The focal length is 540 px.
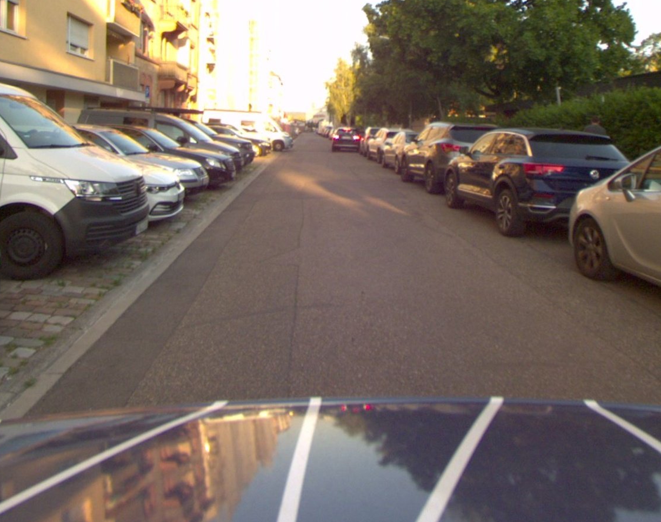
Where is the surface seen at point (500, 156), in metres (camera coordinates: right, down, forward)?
(2.56, -1.57, 8.01)

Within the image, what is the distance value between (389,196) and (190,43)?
26324 millimetres

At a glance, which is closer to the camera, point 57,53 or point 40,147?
point 40,147

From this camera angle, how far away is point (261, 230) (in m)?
8.84

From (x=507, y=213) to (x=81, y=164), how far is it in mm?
5508

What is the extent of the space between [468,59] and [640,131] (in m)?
9.55

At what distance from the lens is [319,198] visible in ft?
40.1

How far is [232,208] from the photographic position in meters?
11.1

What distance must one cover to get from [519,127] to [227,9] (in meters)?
31.0

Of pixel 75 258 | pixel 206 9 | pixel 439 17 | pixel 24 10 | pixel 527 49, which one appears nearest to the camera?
pixel 75 258

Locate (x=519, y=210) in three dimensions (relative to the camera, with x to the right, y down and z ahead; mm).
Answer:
(2470, -681, 7142)

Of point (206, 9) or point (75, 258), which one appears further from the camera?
point (206, 9)

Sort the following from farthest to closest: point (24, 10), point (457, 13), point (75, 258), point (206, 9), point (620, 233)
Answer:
point (206, 9)
point (457, 13)
point (24, 10)
point (75, 258)
point (620, 233)

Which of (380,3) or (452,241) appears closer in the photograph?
(452,241)

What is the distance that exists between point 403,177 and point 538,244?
7.43 meters

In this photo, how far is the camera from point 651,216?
15.3 feet

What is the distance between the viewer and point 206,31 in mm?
39687

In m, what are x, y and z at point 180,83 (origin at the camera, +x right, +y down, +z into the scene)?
(-9.39, -10.85, 31.56)

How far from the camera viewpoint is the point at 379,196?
12.6 meters

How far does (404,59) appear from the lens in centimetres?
2654

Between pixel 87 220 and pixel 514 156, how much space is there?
18.3ft

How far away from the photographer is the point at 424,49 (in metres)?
22.0

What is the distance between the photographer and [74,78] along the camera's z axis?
18155 mm
